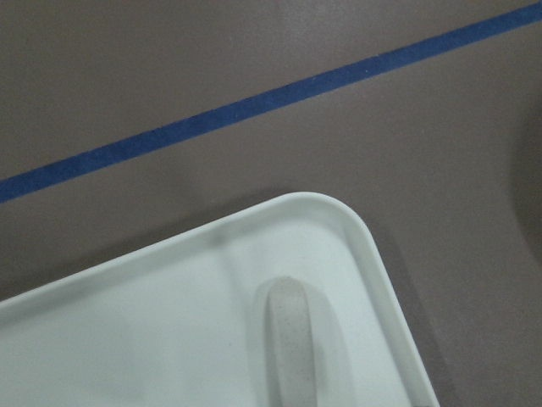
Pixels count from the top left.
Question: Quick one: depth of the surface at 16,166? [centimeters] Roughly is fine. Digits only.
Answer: 18

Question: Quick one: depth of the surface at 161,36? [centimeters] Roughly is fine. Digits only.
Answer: 20

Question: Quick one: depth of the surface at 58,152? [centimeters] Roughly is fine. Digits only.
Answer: 19

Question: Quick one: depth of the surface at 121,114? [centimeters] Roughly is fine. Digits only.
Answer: 19

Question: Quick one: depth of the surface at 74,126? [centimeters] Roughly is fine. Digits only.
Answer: 19

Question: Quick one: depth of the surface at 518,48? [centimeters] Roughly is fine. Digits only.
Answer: 21

